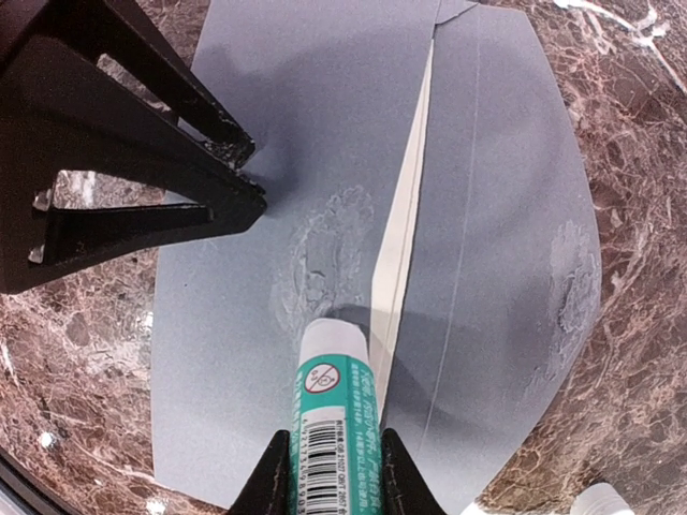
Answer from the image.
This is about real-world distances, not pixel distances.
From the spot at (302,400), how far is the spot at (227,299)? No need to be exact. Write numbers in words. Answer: Fifty-six millimetres
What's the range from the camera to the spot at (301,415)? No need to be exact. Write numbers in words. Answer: Eighty-one millimetres
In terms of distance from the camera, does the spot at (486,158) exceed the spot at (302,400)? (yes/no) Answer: Yes
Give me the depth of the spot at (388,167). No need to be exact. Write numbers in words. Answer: One hundred eighteen millimetres
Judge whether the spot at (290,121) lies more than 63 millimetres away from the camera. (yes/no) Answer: Yes
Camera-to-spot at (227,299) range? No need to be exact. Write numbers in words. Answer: One hundred twenty-nine millimetres
